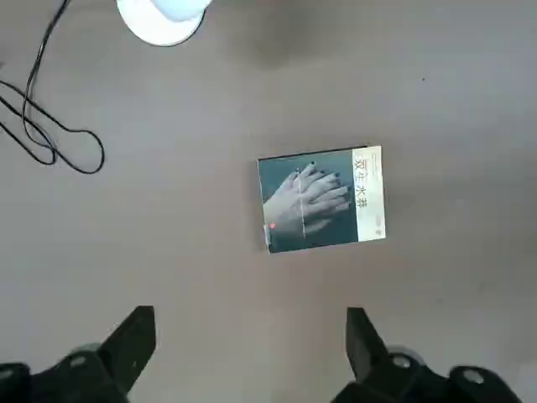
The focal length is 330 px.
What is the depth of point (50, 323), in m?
0.648
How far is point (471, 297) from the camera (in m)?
0.617
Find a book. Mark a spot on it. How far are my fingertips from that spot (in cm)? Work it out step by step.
Where the fingertips would meet: pixel (252, 311), depth ≈ 15.6 cm
Book: pixel (323, 197), depth ≈ 56.2 cm
Forward = object depth - fingertip depth = 56.2 - 15.6 = 40.6 cm
Right of the fingertips ≈ 10.0 cm
Down from the fingertips ≈ -6.5 cm
Distance = √(forward² + right² + down²) = √(40.6² + 10.0² + (-6.5)²) = 42.3 cm
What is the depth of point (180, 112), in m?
0.555
